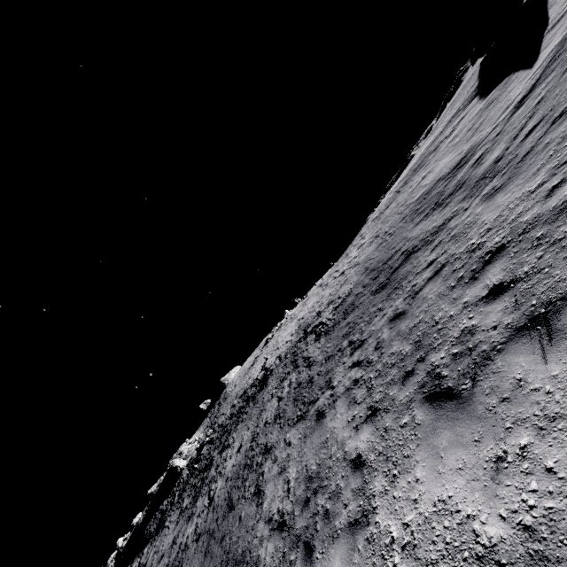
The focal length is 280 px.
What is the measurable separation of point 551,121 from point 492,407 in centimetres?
711

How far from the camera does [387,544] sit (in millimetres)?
3625

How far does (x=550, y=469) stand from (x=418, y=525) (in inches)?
67.9

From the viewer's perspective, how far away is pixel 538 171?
5.67 metres

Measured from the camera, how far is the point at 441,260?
7.71 m

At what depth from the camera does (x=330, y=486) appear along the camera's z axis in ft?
20.4

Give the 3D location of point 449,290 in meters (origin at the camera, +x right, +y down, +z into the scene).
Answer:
(3.60, 0.14, 6.14)

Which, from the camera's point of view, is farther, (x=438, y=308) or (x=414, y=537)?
(x=438, y=308)

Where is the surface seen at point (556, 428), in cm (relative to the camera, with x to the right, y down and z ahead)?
(247, 131, 256)

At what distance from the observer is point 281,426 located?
42.8 ft

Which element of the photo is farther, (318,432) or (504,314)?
(318,432)

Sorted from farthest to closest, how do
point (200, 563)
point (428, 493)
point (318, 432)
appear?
point (200, 563) > point (318, 432) > point (428, 493)

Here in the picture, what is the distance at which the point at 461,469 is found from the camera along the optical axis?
3275mm

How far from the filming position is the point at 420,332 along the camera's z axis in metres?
6.32

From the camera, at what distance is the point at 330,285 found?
25.8m

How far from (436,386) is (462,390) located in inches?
26.4

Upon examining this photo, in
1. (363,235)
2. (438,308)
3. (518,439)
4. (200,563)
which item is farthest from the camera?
(363,235)

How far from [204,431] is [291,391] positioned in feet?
109

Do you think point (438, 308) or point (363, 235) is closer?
point (438, 308)

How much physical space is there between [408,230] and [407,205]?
487cm

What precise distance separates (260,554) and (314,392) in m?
5.47

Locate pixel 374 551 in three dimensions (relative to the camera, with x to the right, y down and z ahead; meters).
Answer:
(1.21, 3.57, 3.78)

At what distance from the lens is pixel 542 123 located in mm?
6961
